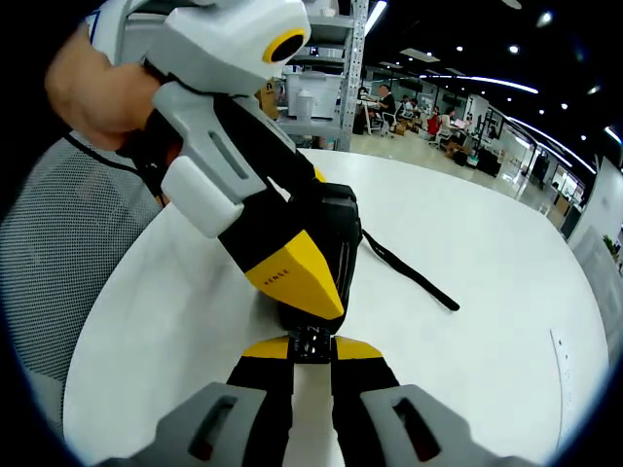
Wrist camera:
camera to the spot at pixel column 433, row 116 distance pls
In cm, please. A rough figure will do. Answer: 380cm
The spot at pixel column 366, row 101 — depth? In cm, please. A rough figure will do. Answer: 337cm
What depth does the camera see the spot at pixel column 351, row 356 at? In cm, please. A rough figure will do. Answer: 8cm
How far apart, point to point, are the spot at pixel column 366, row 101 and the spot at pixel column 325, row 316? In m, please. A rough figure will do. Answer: 4.44m
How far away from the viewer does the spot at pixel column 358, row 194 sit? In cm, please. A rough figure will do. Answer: 30cm
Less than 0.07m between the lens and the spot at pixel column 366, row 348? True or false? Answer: false
